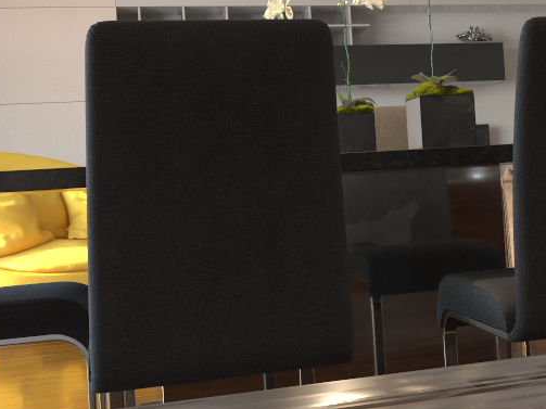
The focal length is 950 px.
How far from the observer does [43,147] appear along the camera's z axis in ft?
24.1

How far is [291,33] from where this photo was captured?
1510mm

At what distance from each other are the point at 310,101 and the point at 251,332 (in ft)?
1.24

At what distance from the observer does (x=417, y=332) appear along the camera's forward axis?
8.12 feet

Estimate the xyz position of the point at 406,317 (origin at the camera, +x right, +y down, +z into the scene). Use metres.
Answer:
(0.34, 0.29, 2.47)

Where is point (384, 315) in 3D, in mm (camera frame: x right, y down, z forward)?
(285, 285, 2465)

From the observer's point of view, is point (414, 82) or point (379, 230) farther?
point (414, 82)

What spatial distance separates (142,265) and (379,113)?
2.04m

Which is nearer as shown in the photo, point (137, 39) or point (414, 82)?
point (137, 39)

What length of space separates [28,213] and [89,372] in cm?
401

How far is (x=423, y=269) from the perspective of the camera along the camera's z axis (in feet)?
8.12

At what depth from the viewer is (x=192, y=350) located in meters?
1.56

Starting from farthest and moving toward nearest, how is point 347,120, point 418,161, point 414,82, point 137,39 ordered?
point 414,82 > point 347,120 > point 418,161 > point 137,39

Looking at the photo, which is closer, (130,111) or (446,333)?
(130,111)

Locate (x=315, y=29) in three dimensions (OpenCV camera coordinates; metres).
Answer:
(0.07, -0.28, 1.52)

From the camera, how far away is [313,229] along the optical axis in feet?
5.16

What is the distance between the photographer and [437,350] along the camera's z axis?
2484 mm

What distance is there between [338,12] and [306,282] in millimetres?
6566

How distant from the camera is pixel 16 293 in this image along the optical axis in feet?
7.79

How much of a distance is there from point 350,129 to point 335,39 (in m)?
5.63

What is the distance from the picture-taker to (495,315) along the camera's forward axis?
5.68 ft

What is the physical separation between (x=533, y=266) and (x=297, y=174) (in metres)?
0.44

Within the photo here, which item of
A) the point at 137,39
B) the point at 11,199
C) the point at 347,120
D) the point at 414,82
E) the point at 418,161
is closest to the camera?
the point at 137,39
